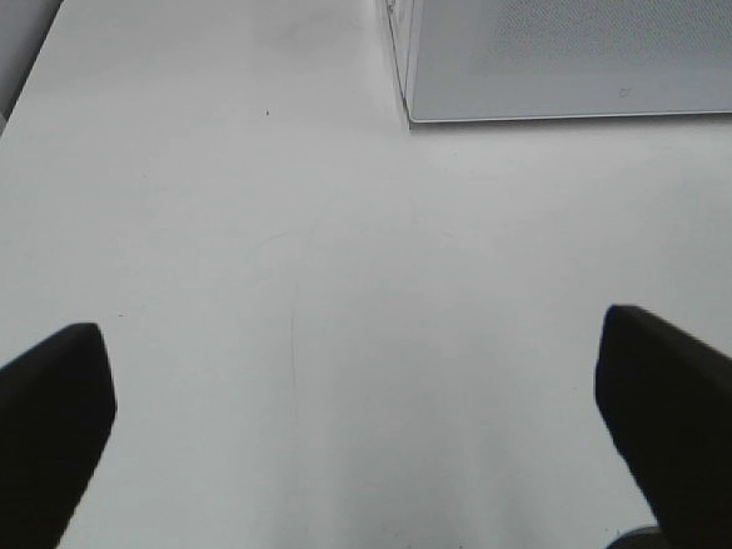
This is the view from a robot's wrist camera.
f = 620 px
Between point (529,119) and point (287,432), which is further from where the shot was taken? Point (529,119)
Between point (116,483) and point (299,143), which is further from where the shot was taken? Point (299,143)
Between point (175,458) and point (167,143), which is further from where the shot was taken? Point (167,143)
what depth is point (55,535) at 10.2 centimeters
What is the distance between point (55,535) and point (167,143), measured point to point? 46.5 centimeters
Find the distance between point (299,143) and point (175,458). 28.0 centimeters
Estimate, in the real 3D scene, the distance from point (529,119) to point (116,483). 42.8 centimeters
